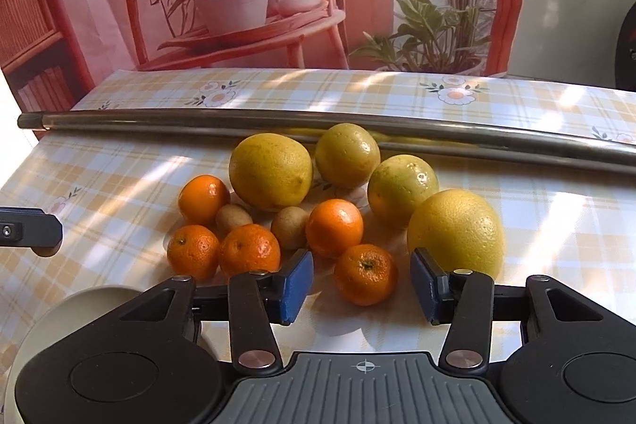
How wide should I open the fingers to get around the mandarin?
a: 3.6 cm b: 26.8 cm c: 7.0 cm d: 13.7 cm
a
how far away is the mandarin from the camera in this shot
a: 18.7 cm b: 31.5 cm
a
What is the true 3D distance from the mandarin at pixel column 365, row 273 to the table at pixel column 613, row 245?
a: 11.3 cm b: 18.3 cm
b
